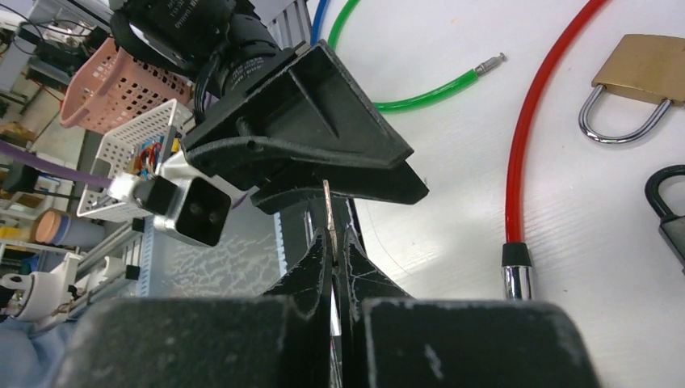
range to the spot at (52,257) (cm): 299
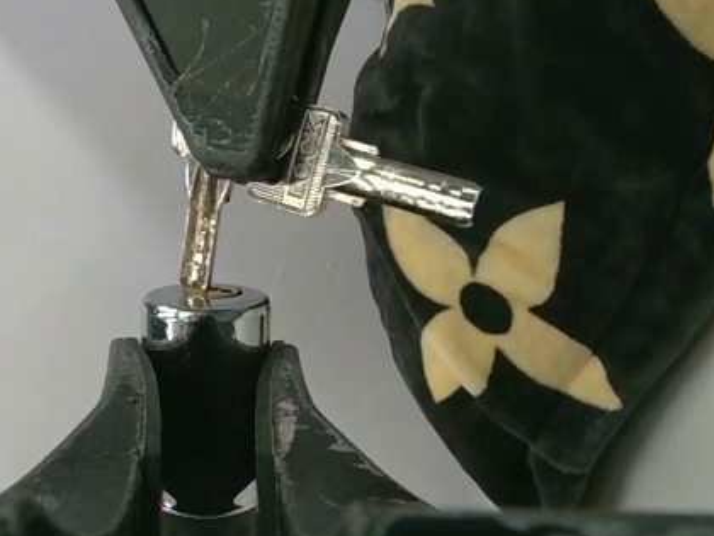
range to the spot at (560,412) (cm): 47
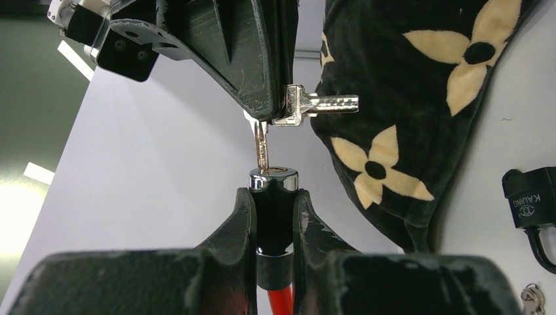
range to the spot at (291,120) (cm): 13
